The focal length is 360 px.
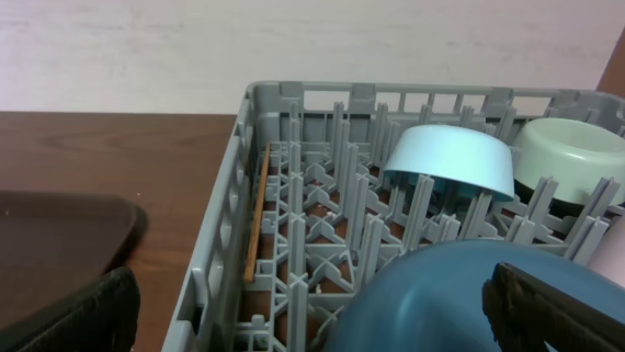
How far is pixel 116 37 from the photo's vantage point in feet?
1.75

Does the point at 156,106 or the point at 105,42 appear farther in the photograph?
the point at 156,106

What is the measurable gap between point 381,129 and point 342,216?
0.14 m

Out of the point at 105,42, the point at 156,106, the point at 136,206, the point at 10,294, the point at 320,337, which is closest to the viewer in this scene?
the point at 320,337

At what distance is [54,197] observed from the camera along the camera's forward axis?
0.37m

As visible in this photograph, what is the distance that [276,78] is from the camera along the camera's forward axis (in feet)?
1.91

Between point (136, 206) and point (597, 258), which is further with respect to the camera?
point (136, 206)

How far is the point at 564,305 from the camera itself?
0.07 metres

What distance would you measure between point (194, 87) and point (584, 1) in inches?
24.91

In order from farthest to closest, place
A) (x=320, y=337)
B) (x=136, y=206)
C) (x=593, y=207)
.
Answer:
(x=136, y=206), (x=593, y=207), (x=320, y=337)

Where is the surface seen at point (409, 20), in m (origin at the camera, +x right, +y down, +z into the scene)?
(0.151, -0.242, 0.547)

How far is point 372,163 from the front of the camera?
46.2 centimetres

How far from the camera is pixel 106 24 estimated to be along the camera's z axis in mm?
523

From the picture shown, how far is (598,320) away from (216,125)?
55.1 centimetres

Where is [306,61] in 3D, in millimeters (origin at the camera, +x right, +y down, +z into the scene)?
(-10, -185, 571)

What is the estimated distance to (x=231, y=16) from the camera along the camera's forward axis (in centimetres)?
52.9

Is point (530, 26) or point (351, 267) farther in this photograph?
point (530, 26)

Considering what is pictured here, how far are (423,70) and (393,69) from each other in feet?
0.17

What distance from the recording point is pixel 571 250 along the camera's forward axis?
12.62 inches

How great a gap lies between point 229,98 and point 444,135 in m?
0.40

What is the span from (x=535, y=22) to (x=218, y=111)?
53.4 centimetres

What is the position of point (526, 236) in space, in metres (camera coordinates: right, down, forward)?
(0.186, 0.052, 0.311)

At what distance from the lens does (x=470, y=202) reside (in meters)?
0.31
